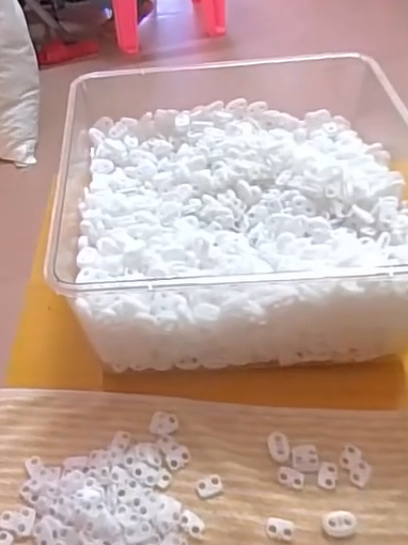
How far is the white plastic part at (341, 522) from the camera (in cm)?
40.2
